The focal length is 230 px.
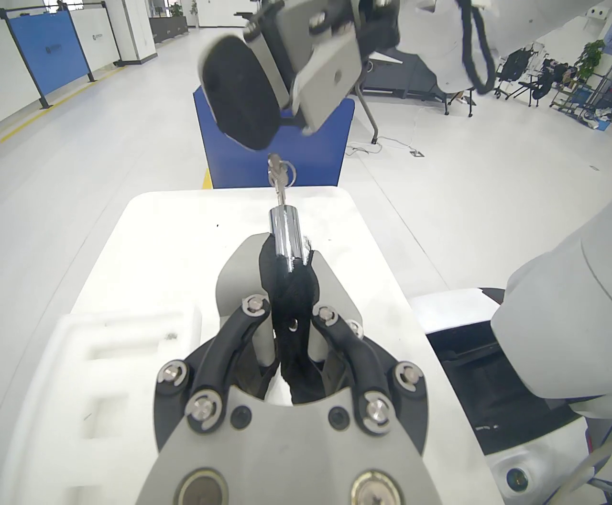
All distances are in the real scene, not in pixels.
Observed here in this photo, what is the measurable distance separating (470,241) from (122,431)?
6.283 ft

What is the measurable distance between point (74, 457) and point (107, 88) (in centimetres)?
505.3

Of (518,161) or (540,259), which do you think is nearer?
(540,259)

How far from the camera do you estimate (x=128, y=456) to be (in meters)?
0.228

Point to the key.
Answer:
(278, 181)

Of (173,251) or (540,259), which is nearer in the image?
(540,259)

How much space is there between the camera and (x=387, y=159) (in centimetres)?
223.5

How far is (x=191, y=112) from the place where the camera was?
2.714 m

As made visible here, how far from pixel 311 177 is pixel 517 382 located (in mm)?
806

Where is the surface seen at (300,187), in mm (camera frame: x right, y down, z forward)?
(23, -204, 673)

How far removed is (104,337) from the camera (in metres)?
0.317

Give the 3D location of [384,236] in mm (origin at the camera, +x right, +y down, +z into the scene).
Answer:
(600, -132, 1495)

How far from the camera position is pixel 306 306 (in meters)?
0.112

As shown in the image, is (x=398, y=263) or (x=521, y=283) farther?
(x=398, y=263)

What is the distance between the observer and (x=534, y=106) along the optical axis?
4362 mm

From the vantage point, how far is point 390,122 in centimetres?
298.3

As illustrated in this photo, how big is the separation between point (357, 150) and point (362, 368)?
262.1cm

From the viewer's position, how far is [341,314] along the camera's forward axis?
8.9cm

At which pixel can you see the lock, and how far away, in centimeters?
(285, 230), 13.0 centimeters
